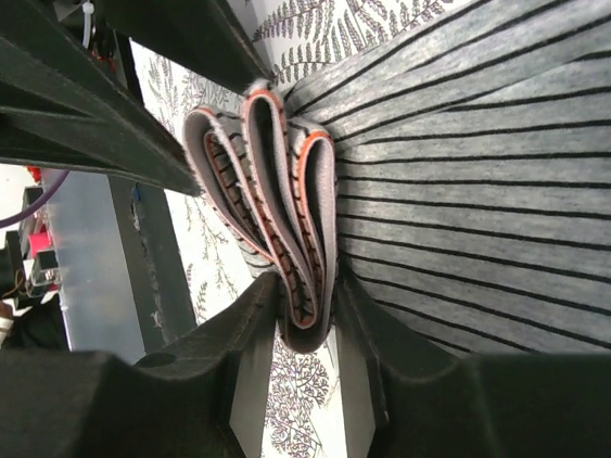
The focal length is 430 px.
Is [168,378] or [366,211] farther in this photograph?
[366,211]

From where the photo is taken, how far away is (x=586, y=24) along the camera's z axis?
8.6 centimetres

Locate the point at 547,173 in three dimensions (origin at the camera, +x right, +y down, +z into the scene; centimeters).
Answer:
(5.5, -1.3, 9.6)

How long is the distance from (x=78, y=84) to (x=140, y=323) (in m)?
0.289

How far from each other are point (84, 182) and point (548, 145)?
472mm

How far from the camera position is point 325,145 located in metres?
0.121

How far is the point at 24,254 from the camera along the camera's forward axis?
33.35 inches

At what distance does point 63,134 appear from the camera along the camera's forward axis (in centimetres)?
13.7

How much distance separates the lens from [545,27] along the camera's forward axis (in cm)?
9.2

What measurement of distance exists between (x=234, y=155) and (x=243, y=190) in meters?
0.012

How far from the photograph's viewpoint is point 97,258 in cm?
46.1

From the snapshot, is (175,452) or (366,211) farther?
(366,211)

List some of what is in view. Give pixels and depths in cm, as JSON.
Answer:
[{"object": "underwear", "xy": [303, 275], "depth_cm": 13.2}]

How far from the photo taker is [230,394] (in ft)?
0.214

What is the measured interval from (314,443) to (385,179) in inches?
4.90

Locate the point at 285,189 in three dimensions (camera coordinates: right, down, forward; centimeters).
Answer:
(-0.6, -1.1, 12.4)

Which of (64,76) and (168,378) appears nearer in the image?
(168,378)

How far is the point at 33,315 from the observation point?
94.7cm
